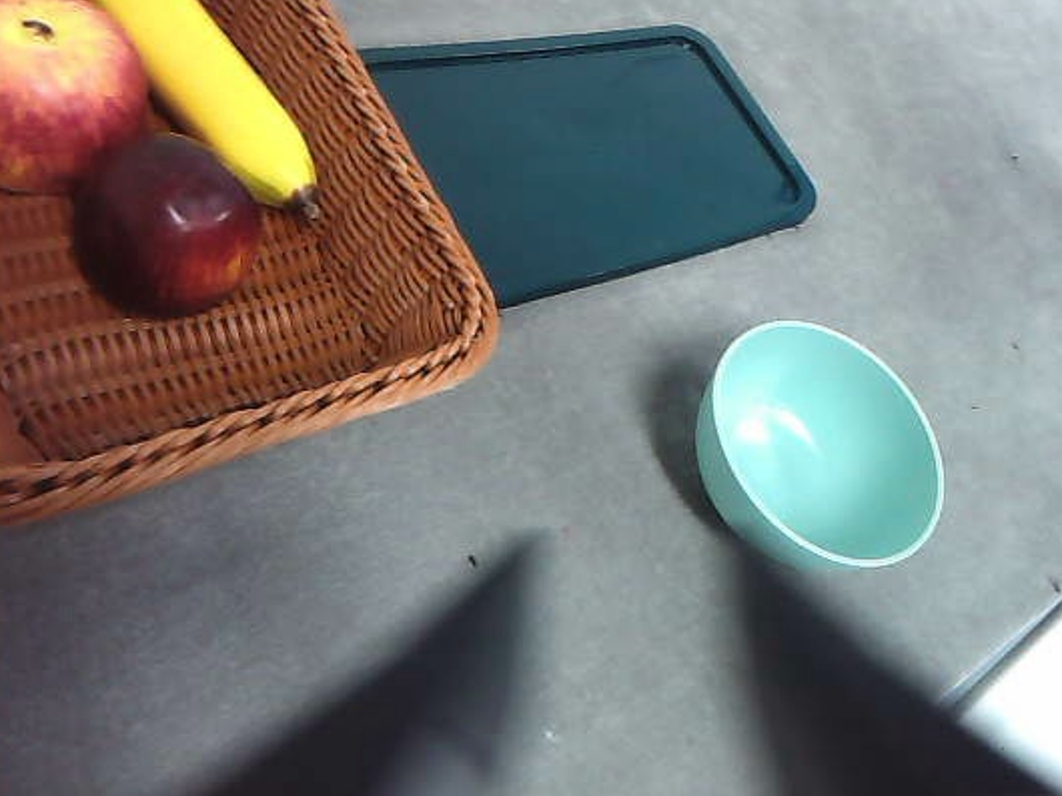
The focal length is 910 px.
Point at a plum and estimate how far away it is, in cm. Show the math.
Location: (169, 221)
Endpoints: (101, 293), (225, 168)
Apparent size = sqrt((225 - 101)**2 + (293 - 168)**2) = 176 px
Real size ~ 6.4 cm
Depth = focal length * real size / apparent size = 910 * 6.4 / 176 = 33.1 cm
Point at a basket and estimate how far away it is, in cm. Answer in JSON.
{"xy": [281, 313], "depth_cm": 38.0}
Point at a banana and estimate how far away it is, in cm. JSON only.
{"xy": [169, 21], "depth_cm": 37.8}
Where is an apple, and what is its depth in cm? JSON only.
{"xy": [49, 81], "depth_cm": 31.9}
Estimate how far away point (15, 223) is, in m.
0.353
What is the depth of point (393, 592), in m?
0.349
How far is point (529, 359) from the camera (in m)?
0.431
